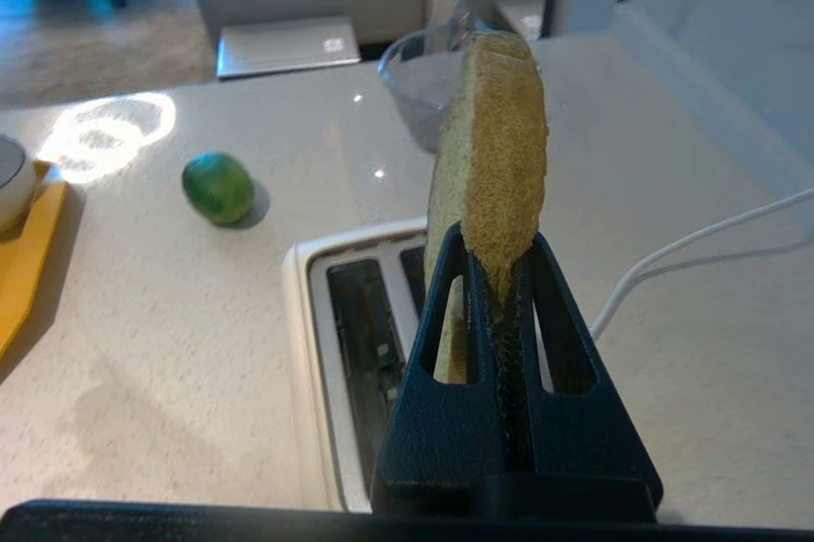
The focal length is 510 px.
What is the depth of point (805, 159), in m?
0.513
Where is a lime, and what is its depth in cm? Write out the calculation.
Position in the image: (218, 186)
Edge pixels: (198, 156), (238, 219)
Size in the image = sqrt((238 - 198)**2 + (219 - 156)**2) = 75 px
True size ~ 7.2 cm
Distance from the camera = focal length * true size / size in the image = 510 * 7.2 / 75 = 49.0 cm
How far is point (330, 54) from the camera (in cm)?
177.3
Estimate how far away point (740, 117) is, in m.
0.577
